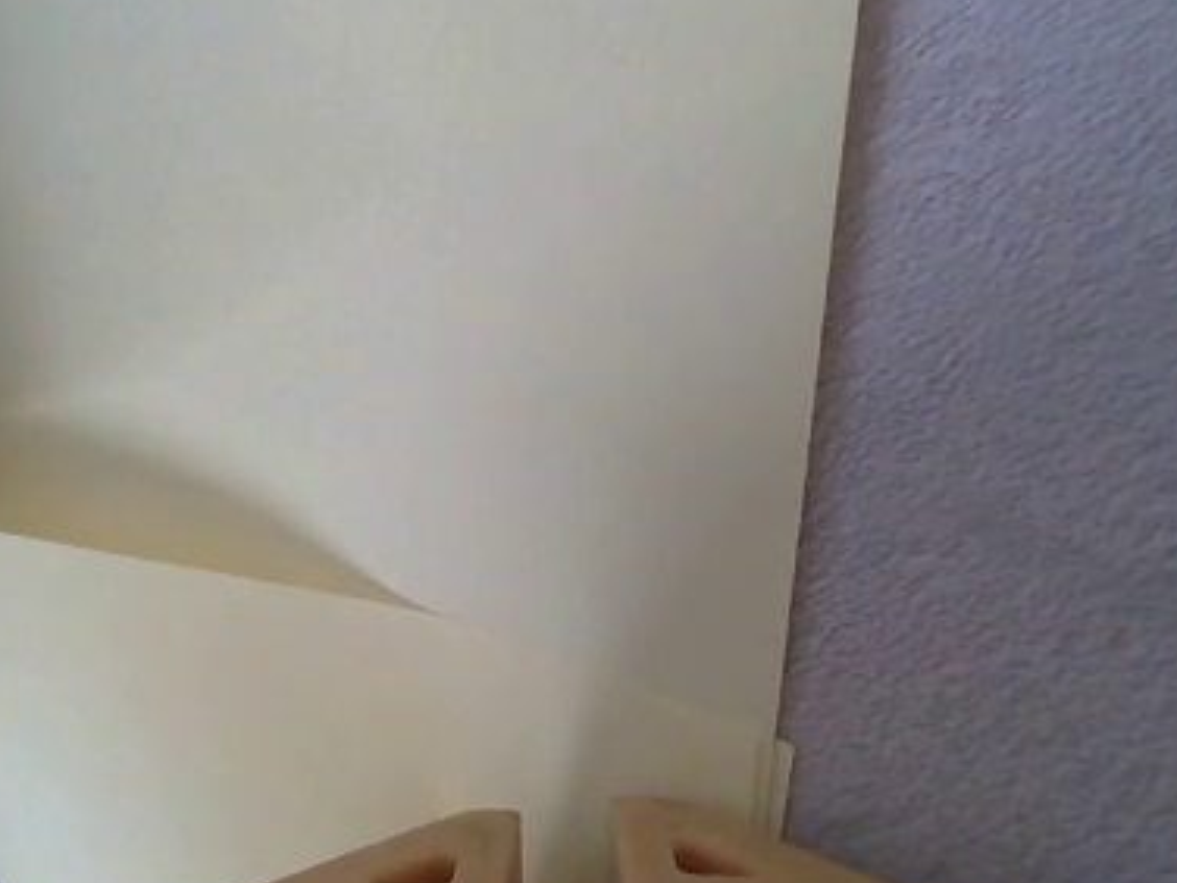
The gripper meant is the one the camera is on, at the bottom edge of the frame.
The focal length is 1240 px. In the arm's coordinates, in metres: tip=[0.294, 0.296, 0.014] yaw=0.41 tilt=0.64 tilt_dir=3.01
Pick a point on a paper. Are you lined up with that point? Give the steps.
Paper: at (302, 79)
Going straight down, the gripper lands at: (584, 849)
Offset right in the image ≈ -0.026 m
Offset up in the image ≈ 0.059 m
Image right, in the arm's axes = (cos(yaw), sin(yaw)) = (cos(0.41), sin(0.41)) = (0.917, 0.399)
Image up, in the arm's axes = (-sin(yaw), cos(yaw)) = (-0.399, 0.917)
Move = offset right × image right + offset up × image up = -0.026 × (0.917, 0.399) + 0.059 × (-0.399, 0.917) = (-0.047, 0.044) m
Target = tip + move = (0.294, 0.296) + (-0.047, 0.044) = (0.247, 0.340) m
Distance to move = √((-0.047)² + 0.044²) = 0.064 m
Lined up (within 0.02 m)? 0.064 ≥ 0.02, so no
